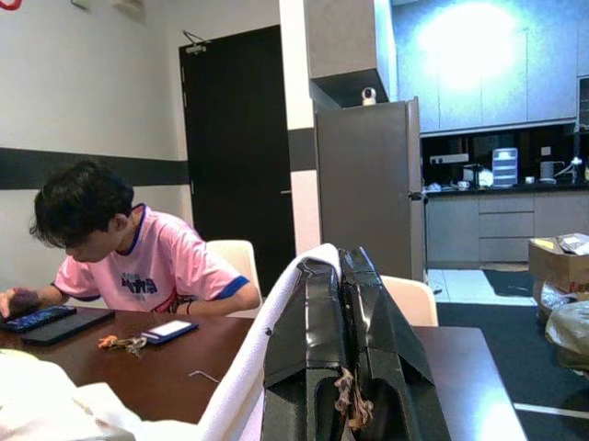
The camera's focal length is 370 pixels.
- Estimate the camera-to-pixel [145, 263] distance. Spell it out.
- ninety-seven centimetres
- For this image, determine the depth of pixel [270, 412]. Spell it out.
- seven centimetres
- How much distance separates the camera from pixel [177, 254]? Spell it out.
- ninety-two centimetres
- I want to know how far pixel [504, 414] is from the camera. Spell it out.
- forty centimetres
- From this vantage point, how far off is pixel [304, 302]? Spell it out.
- eight centimetres
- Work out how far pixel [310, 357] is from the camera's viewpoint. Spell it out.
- seven centimetres
